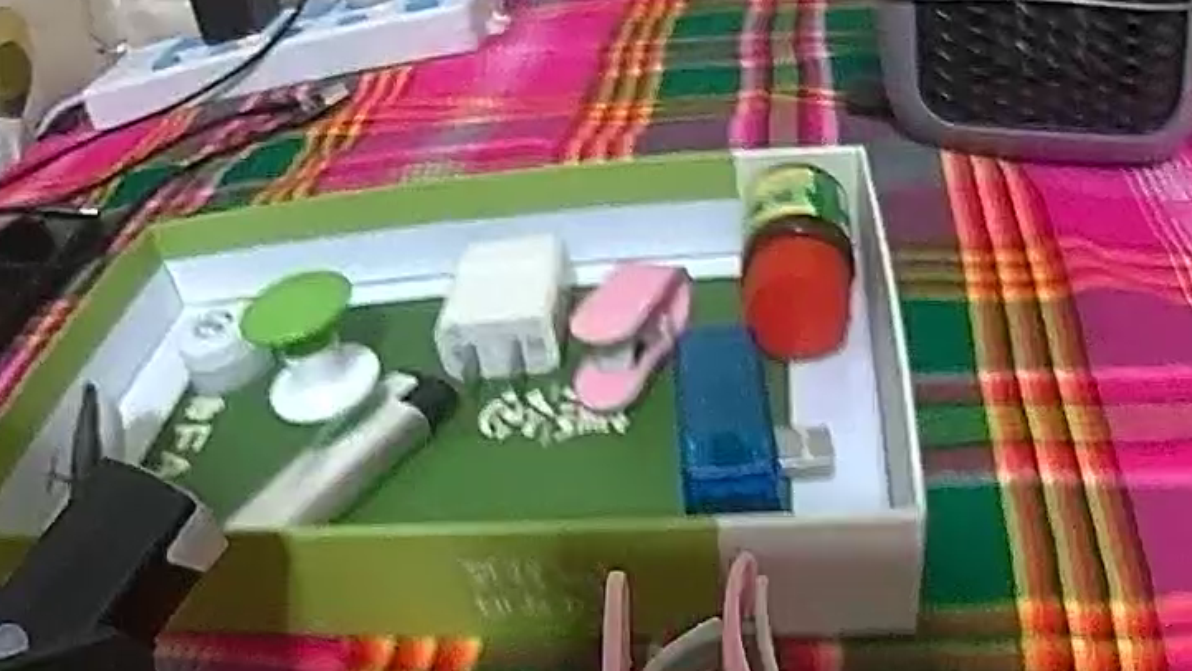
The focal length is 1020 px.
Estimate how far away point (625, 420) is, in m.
0.255
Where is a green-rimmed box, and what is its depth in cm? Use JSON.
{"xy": [519, 569], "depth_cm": 19.2}
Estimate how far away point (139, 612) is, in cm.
14.6
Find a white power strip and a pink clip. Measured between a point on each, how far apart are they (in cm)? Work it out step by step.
White power strip: at (437, 17), depth ≈ 47.1 cm
Pink clip: at (629, 323), depth ≈ 24.4 cm
Offset in the image plane ≈ 22.8 cm
Depth offset = 47.1 - 24.4 = 22.7 cm
Straight-line distance = sqrt(offset in the image plane^2 + depth offset^2) = sqrt(22.8^2 + 22.7^2) = 32.2 cm
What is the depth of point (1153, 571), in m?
0.203
